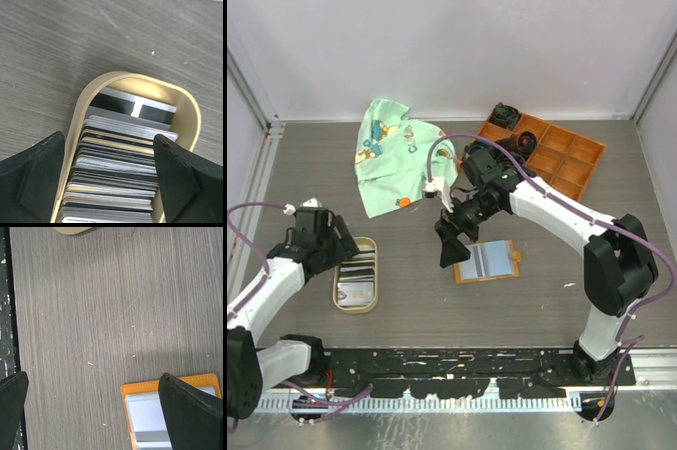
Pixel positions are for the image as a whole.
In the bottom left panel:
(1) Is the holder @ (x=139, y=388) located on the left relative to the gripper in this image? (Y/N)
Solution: N
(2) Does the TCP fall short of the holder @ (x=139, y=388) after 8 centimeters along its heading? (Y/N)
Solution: N
